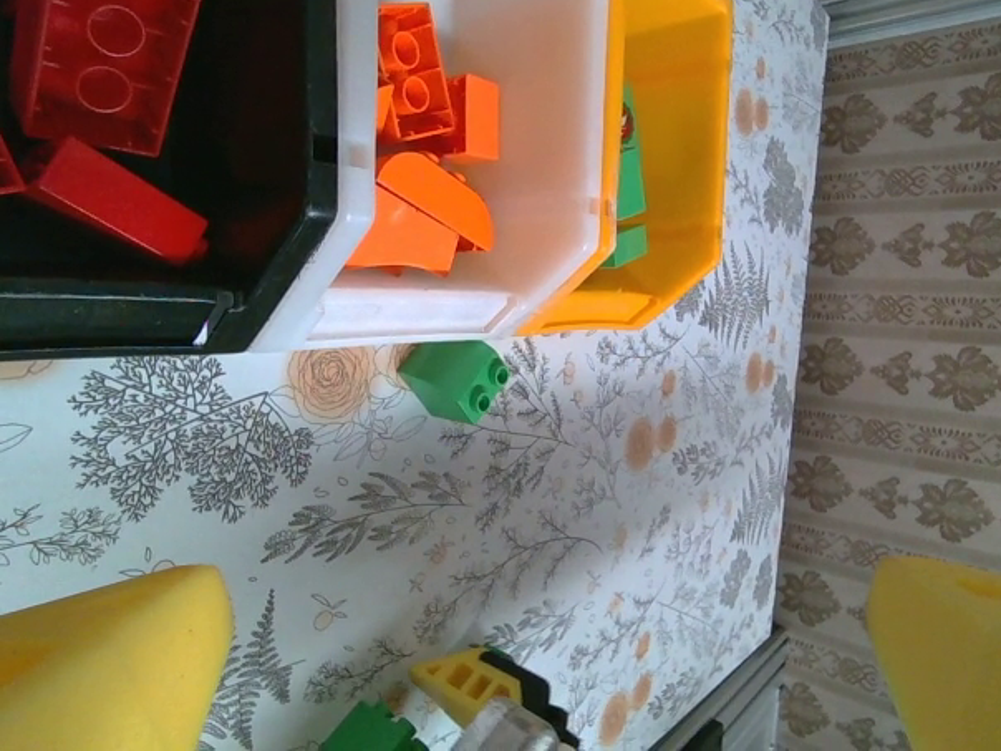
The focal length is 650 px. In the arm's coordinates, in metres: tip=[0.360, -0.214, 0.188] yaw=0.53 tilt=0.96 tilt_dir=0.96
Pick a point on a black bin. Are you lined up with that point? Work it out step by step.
Black bin: at (131, 317)
Going straight down, the gripper lands at: (109, 438)
Error right in the image ~ -0.006 m, ignoring height (the point only appears right of the landing spot because of the viewpoint)
Error up in the image ~ 0.038 m
Image right, in the arm's axes = (cos(yaw), sin(yaw)) = (cos(0.53), sin(0.53)) = (0.863, 0.506)
Image up, in the arm's axes = (-sin(yaw), cos(yaw)) = (-0.506, 0.863)
Move = error right * image right + error up * image up = -0.006 * (0.863, 0.506) + 0.038 * (-0.506, 0.863) = (-0.024, 0.030) m
Goal = tip + move = (0.360, -0.214) + (-0.024, 0.030) = (0.336, -0.184) m
Length of the move = sqrt((-0.024)**2 + 0.030**2) = 0.038 m
Lined up (within 0.02 m)? 0.038 >= 0.02, so no
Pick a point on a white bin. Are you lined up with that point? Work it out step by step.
White bin: at (546, 269)
Going straight down, the gripper lands at: (109, 438)
Error right in the image ~ 0.141 m
Error up in the image ~ 0.051 m
Image right, in the arm's axes = (cos(yaw), sin(yaw)) = (cos(0.53), sin(0.53)) = (0.863, 0.506)
Image up, in the arm's axes = (-sin(yaw), cos(yaw)) = (-0.506, 0.863)
Move = error right * image right + error up * image up = 0.141 * (0.863, 0.506) + 0.051 * (-0.506, 0.863) = (0.096, 0.115) m
Goal = tip + move = (0.360, -0.214) + (0.096, 0.115) = (0.456, -0.099) m
Length of the move = sqrt(0.096**2 + 0.115**2) = 0.150 m
Lined up (within 0.02 m)? 0.150 >= 0.02, so no
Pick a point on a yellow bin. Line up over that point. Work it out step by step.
Yellow bin: at (680, 155)
Going straight down, the gripper lands at: (109, 438)
Error right in the image ~ 0.264 m
Error up in the image ~ 0.114 m
Image right, in the arm's axes = (cos(yaw), sin(yaw)) = (cos(0.53), sin(0.53)) = (0.863, 0.506)
Image up, in the arm's axes = (-sin(yaw), cos(yaw)) = (-0.506, 0.863)
Move = error right * image right + error up * image up = 0.264 * (0.863, 0.506) + 0.114 * (-0.506, 0.863) = (0.170, 0.232) m
Goal = tip + move = (0.360, -0.214) + (0.170, 0.232) = (0.530, 0.018) m
Length of the move = sqrt(0.170**2 + 0.232**2) = 0.288 m
Lined up before moving (within 0.02 m)? 0.288 >= 0.02, so no
